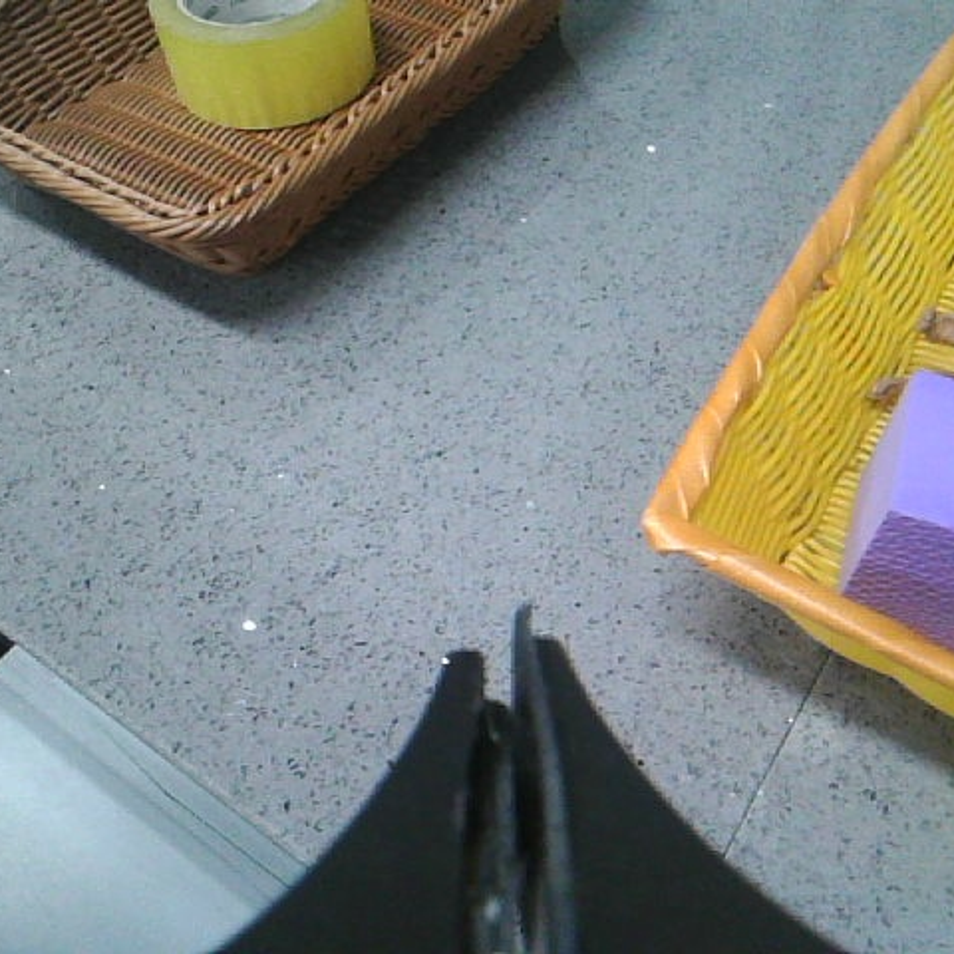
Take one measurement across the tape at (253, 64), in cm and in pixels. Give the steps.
True size ≈ 10.4 cm
Opposite edges: (169, 64), (374, 64)
Size in pixels = 374 - 169 = 205 px
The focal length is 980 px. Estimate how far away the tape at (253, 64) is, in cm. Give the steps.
Depth = focal length × true size / size in pixels = 980 × 10.4 / 205 = 49.7 cm
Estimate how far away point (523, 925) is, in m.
0.104
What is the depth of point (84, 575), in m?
0.370
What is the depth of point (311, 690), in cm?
33.6
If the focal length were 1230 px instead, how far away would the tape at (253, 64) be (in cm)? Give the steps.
Depth = focal length × true size / size in pixels = 1230 × 10.4 / 205 = 62.4 cm
